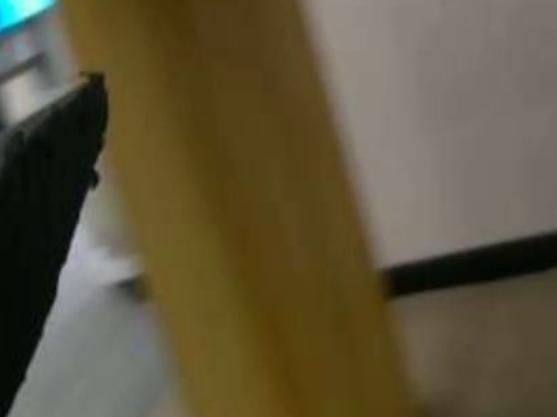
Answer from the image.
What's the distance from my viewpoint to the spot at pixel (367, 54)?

1108 millimetres.

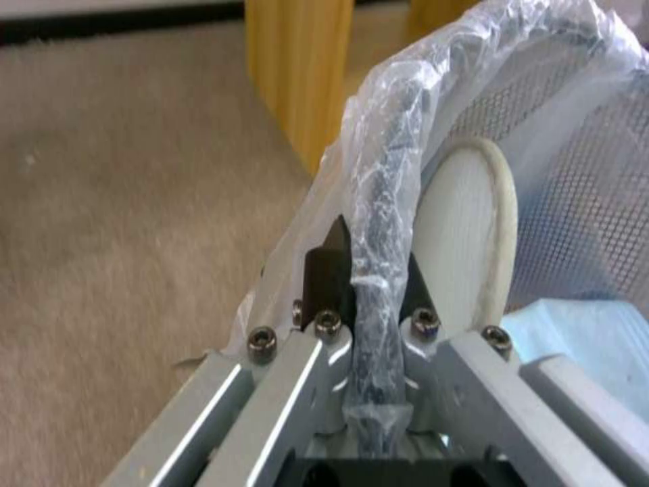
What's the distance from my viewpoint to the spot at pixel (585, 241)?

188 millimetres.

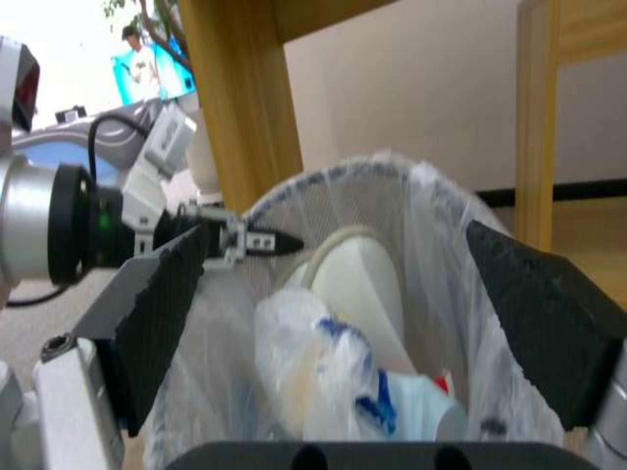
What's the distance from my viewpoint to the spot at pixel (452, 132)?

1113 millimetres.

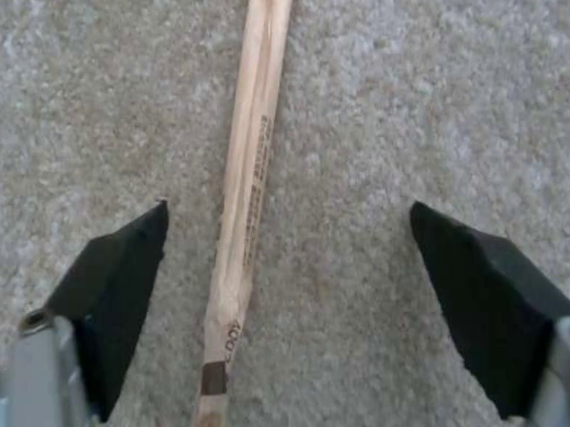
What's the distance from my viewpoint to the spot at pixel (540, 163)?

146 millimetres.

